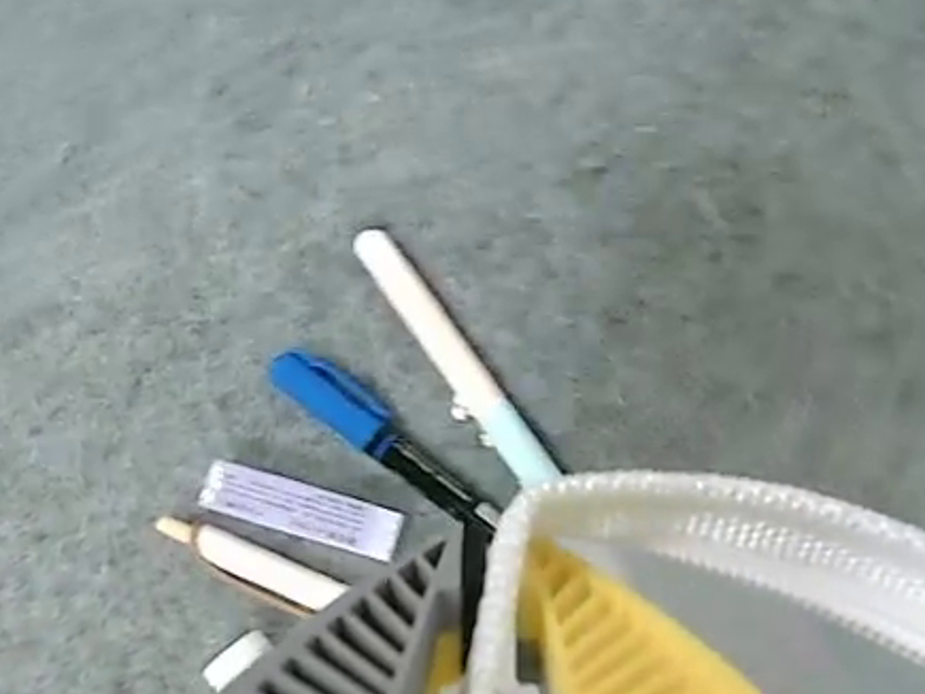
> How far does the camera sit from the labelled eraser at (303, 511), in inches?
roughly 11.2 inches
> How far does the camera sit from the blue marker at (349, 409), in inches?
roughly 11.2 inches
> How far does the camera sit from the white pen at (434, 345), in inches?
roughly 11.5 inches
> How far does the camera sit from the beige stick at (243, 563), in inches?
roughly 11.0 inches
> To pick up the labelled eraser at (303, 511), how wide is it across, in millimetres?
roughly 15 millimetres
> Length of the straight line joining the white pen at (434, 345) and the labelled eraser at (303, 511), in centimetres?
roughly 6.3 centimetres
